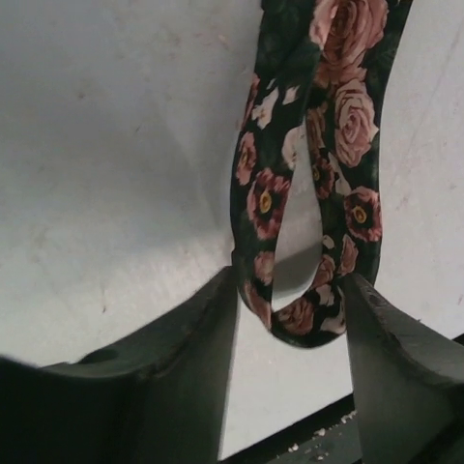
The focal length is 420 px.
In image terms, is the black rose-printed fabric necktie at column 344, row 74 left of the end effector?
no
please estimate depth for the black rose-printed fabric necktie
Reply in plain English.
From the lens, the black rose-printed fabric necktie is about 0.140 metres away.
